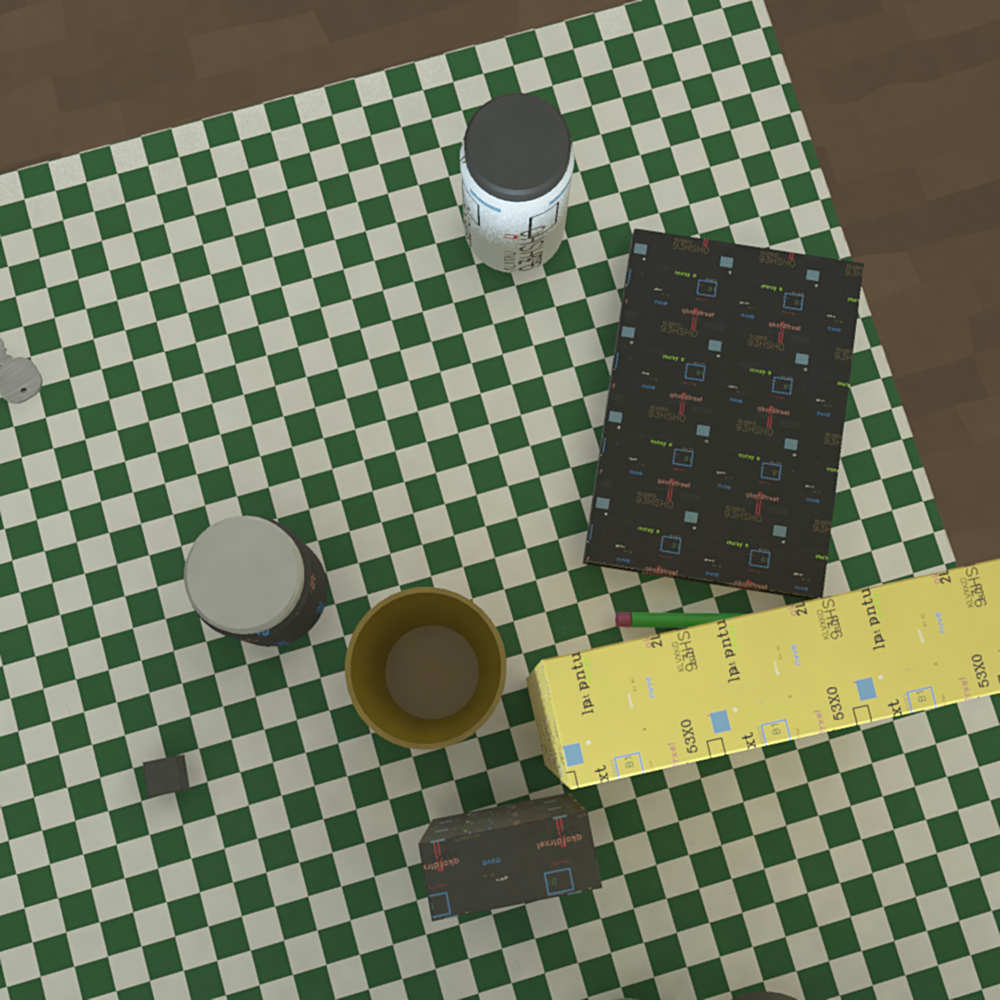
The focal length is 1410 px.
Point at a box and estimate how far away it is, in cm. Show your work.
Pixel: (769, 676)
Opposite edges: (761, 611), (789, 739)
Span in the image = √((789 − 761)² + (739 − 611)²) = 131 px
True span ≈ 5.3 cm
Distance from the camera = focal length × true span ÷ span in the image = 1410 × 5.3 ÷ 131 = 57.0 cm
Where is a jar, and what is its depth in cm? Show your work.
Pixel: (516, 181)
Opposite edges: (461, 183), (570, 183)
Span in the image = 570 − 461 = 109 px
True span ≈ 6.1 cm
Distance from the camera = focal length × true span ÷ span in the image = 1410 × 6.1 ÷ 109 = 78.9 cm
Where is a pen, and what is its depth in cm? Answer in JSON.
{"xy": [669, 619], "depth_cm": 85.6}
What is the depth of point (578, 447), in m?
0.88
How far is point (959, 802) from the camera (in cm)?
84.9
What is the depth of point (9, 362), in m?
0.89
